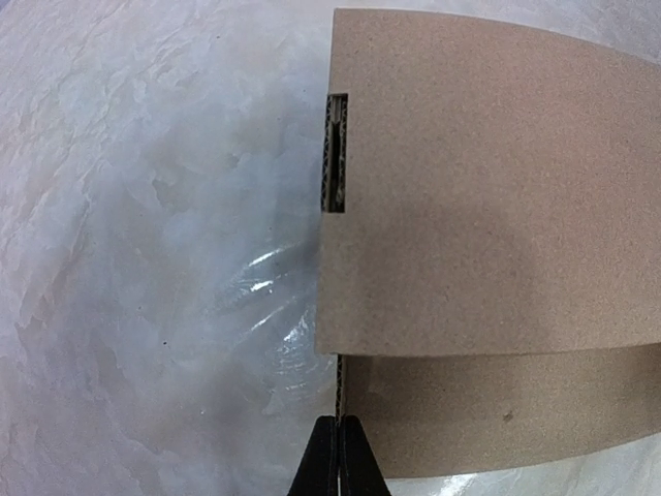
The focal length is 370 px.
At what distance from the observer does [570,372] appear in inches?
4.33

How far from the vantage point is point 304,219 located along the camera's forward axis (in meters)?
0.13

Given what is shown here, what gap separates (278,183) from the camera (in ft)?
0.45

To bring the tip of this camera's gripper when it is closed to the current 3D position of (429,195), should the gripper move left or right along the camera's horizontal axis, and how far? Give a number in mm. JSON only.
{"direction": "right", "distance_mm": 18}

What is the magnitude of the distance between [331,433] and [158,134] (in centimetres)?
14.0

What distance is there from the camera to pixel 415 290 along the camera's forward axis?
0.07 meters

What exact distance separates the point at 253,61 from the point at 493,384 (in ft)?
0.55

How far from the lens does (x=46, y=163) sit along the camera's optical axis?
15.1 centimetres

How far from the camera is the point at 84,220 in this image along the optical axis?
0.14m

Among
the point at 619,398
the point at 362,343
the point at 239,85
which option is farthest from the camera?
the point at 239,85

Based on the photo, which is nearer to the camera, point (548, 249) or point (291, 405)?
point (548, 249)

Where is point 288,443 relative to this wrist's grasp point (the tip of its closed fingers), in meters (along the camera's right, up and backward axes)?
(-0.017, -0.020, -0.025)

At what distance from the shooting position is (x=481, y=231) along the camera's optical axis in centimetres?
6.8

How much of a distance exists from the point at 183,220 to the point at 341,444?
10.3cm

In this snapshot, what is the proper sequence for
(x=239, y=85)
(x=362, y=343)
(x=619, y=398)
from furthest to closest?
1. (x=239, y=85)
2. (x=619, y=398)
3. (x=362, y=343)

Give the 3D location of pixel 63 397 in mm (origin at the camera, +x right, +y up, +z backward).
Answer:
(-124, -69, -127)

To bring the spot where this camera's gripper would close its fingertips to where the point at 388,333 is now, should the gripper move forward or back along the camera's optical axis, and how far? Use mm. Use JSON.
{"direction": "back", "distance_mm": 28}

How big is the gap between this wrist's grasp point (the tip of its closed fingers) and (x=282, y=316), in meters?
0.05

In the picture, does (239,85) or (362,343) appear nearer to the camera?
(362,343)

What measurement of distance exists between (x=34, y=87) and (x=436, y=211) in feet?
0.83

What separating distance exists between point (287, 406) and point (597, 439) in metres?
0.13

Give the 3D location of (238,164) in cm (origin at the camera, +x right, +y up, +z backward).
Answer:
(-3.7, 3.4, -14.0)

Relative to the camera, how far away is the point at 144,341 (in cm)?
13.0

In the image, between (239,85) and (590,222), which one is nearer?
(590,222)

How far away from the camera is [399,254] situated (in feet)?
0.23

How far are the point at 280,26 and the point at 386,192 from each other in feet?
0.43

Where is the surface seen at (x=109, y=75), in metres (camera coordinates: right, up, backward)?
(-0.121, 0.094, -0.158)
